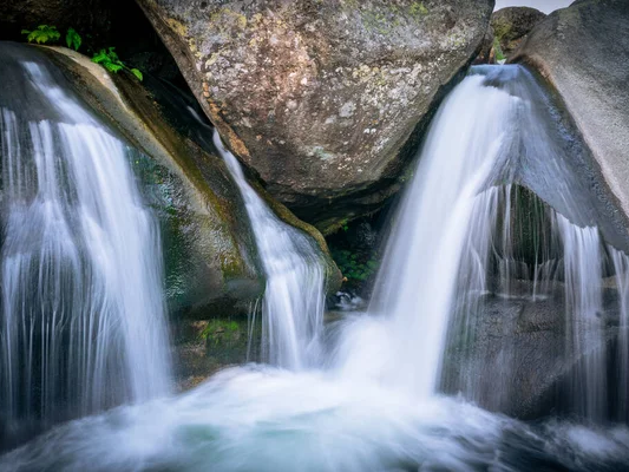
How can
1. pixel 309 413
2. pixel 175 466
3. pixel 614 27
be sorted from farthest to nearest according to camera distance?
pixel 614 27
pixel 309 413
pixel 175 466

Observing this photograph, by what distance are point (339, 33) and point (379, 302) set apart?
3.01 m

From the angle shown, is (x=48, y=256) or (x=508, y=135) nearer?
(x=48, y=256)

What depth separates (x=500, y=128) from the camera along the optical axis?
4.73 meters

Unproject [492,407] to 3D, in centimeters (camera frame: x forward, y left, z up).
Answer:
(411, -162, -156)

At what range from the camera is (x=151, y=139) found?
13.2 feet

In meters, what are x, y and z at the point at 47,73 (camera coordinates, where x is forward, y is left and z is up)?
(3.84, 2.30, 1.40)

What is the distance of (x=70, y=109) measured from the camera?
375 centimetres

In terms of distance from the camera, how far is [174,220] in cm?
394

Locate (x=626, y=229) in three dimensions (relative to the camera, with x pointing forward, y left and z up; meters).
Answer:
(3.89, -2.67, 0.06)

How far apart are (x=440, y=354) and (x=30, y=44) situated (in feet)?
16.1

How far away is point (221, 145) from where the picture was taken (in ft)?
16.3

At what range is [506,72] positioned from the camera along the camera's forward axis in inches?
217

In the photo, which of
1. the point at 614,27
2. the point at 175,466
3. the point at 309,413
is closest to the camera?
the point at 175,466

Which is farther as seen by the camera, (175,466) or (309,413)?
(309,413)

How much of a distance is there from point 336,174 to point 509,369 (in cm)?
253

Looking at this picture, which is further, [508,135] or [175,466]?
[508,135]

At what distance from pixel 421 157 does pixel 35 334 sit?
415 centimetres

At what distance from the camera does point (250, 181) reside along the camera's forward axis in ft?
16.2

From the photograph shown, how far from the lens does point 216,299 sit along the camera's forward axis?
4072 mm

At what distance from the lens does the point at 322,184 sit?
488 cm

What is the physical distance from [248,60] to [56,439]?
3.60 meters

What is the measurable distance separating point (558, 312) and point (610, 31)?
3.39 meters
